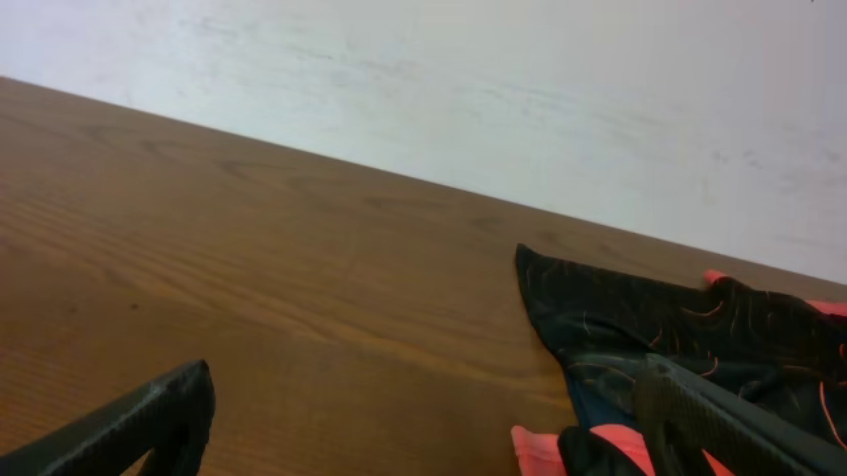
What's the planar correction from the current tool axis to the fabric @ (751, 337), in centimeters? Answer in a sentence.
To line the gripper up with the fabric @ (751, 337) in its own frame, it should move 29.9 cm to the right and 17.3 cm down.
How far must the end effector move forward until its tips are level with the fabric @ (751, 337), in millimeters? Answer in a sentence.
Counting only the direction the gripper points, the fabric @ (751, 337) is ahead of the jaw tips by 243 mm.
